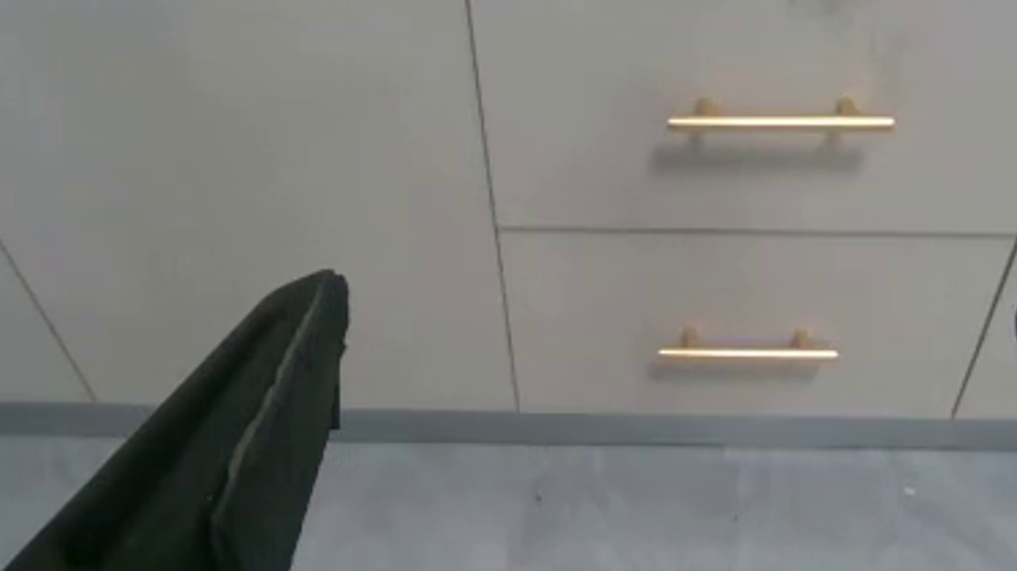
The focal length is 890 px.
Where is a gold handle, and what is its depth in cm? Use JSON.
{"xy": [849, 120], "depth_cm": 65.2}
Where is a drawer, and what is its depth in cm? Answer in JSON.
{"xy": [890, 297], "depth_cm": 79.7}
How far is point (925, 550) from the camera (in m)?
0.846
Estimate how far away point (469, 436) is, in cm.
92.1
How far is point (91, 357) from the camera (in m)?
0.841
